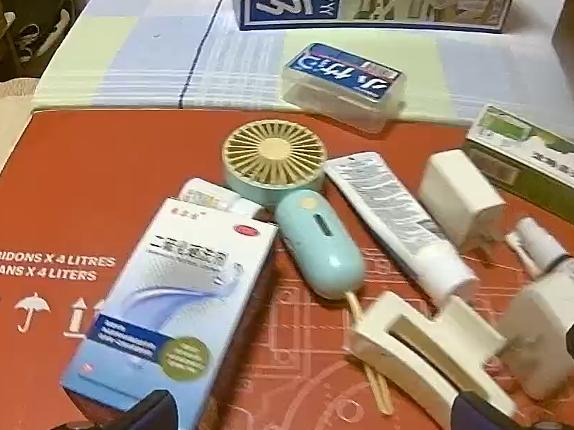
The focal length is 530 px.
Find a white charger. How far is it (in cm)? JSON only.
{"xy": [456, 193], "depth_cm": 30.2}
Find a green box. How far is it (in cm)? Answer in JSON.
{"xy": [527, 159], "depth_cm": 34.0}
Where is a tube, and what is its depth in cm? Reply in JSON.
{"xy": [370, 187], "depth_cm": 34.0}
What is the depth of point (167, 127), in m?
0.370
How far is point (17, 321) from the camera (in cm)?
26.4
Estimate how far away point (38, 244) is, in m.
0.297
